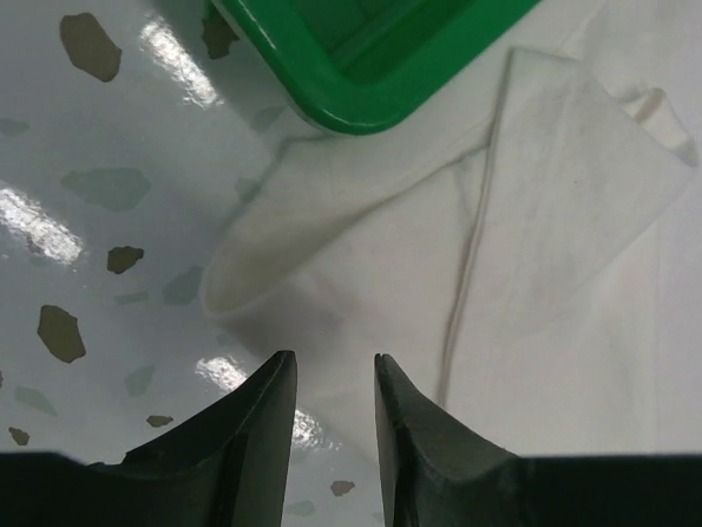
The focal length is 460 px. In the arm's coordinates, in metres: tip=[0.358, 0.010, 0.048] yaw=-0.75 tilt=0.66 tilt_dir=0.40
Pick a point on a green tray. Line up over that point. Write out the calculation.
Green tray: pixel (358, 64)
Where the gripper would land: (310, 329)
Offset right in the image: about 0.006 m
Offset up in the image: about 0.088 m
Image right, in the arm's axes = (cos(yaw), sin(yaw)) = (cos(-0.75), sin(-0.75)) = (0.732, -0.682)
Image up, in the arm's axes = (-sin(yaw), cos(yaw)) = (0.682, 0.732)
Move = offset right * image right + offset up * image up = 0.006 * (0.732, -0.682) + 0.088 * (0.682, 0.732) = (0.064, 0.060) m
New position = tip + move = (0.358, 0.010) + (0.064, 0.060) = (0.422, 0.070) m
Distance to move = sqrt(0.064^2 + 0.060^2) = 0.088 m
Lined up before the move (within 0.02 m)? 0.088 >= 0.02, so no
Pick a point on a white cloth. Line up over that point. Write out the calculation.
White cloth: pixel (489, 277)
Where the gripper would land: (310, 329)
Offset right in the image: about 0.079 m
Offset up in the image: about 0.016 m
Image right, in the arm's axes = (cos(yaw), sin(yaw)) = (cos(-0.75), sin(-0.75)) = (0.732, -0.682)
Image up, in the arm's axes = (-sin(yaw), cos(yaw)) = (0.682, 0.732)
Move = offset right * image right + offset up * image up = 0.079 * (0.732, -0.682) + 0.016 * (0.682, 0.732) = (0.069, -0.042) m
New position = tip + move = (0.358, 0.010) + (0.069, -0.042) = (0.427, -0.032) m
Distance to move = sqrt(0.069^2 + (-0.042)^2) = 0.081 m
Lined up before the move (within 0.02 m)? 0.081 >= 0.02, so no
